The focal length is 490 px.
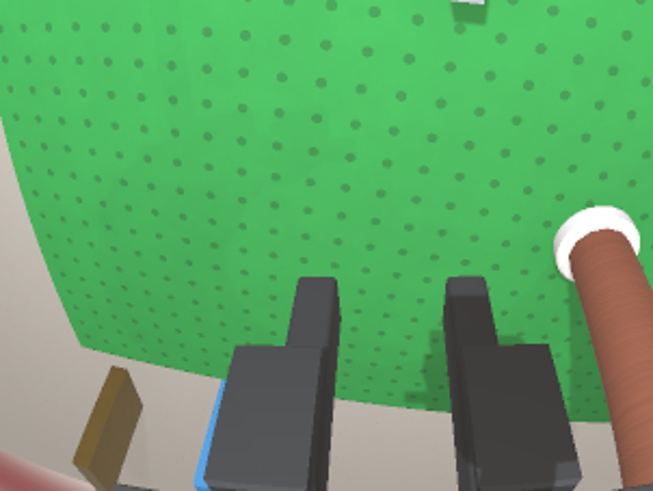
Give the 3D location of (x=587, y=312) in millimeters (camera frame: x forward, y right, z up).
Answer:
(370, 220, -57)

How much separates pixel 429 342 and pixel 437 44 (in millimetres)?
358

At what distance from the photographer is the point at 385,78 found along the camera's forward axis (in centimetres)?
37.0

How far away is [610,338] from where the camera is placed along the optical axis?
32.3 cm

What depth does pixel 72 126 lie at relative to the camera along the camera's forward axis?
44.0 cm

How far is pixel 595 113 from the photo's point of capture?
1.159ft

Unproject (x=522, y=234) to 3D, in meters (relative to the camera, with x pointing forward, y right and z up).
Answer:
(0.447, 0.190, 0.011)

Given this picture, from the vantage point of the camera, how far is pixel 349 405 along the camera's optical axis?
88.39 inches

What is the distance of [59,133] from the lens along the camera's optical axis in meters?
0.45

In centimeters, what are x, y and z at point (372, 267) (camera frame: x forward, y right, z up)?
(50.3, 4.8, -2.2)

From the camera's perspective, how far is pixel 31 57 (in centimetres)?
39.3

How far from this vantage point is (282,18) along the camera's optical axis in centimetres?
34.9

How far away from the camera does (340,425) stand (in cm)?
238.6
